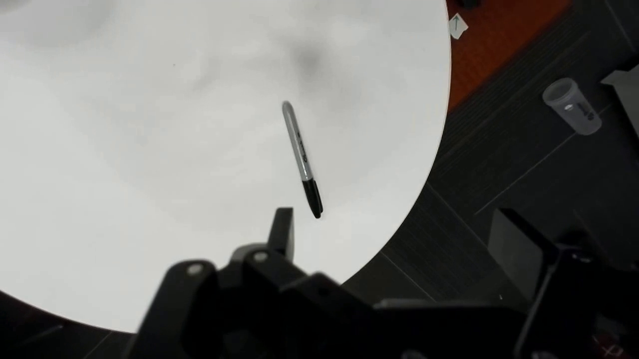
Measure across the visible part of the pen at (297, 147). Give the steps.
True span ~ 14.0 cm
Endpoints: (284, 102), (319, 217)
Apparent span = sqrt((319 - 284)**2 + (217 - 102)**2) = 120 px
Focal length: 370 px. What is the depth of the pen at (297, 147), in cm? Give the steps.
Distance from the camera = focal length * true span / apparent span = 370 * 14.0 / 120 = 43.2 cm
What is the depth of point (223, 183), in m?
0.41
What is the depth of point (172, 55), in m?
0.36
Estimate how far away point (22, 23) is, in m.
0.34
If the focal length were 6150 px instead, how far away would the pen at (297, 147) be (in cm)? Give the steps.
Distance from the camera = focal length * true span / apparent span = 6150 * 14.0 / 120 = 717.5 cm
